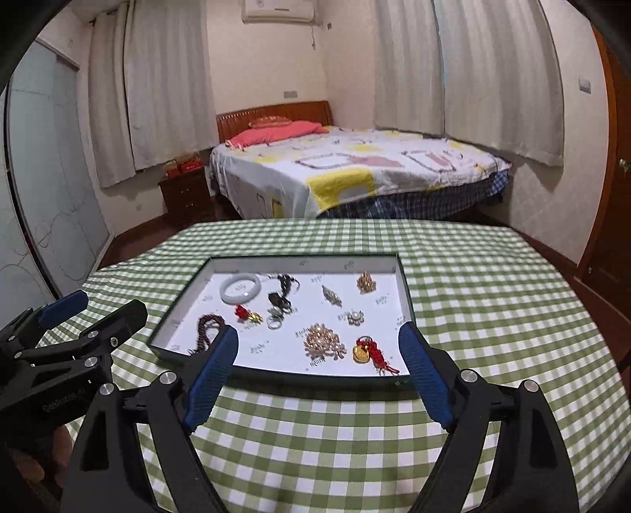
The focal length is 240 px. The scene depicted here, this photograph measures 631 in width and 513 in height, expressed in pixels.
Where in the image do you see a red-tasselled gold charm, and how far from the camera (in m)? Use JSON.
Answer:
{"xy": [368, 347], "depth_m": 0.261}

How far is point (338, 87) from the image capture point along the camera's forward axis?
89.58 inches

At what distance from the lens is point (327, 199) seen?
64.9 cm

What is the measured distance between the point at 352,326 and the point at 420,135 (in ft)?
6.304

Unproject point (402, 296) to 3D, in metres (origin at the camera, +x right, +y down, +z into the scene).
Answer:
(0.115, 0.043, 0.315)

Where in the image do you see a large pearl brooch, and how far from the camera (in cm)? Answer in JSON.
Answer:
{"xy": [323, 341], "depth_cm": 28.6}

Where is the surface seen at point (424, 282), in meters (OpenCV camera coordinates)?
(0.167, 0.028, 0.356)

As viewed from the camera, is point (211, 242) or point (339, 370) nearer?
point (339, 370)

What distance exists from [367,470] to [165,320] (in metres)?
0.318

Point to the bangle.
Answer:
(241,289)

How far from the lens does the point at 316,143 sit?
142.9cm

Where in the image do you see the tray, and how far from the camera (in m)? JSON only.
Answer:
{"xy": [299, 379], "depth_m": 0.219}

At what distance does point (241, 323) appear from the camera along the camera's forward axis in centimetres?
32.3

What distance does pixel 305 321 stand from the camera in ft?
1.039

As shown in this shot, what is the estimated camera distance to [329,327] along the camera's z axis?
304 millimetres

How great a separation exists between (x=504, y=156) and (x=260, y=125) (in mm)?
2108

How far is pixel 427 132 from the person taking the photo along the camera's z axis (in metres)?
1.539

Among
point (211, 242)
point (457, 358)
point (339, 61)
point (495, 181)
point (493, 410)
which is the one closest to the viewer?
point (493, 410)

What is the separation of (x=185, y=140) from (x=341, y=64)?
6.192 feet

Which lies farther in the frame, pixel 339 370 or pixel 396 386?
pixel 339 370

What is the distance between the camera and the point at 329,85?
2.375 meters
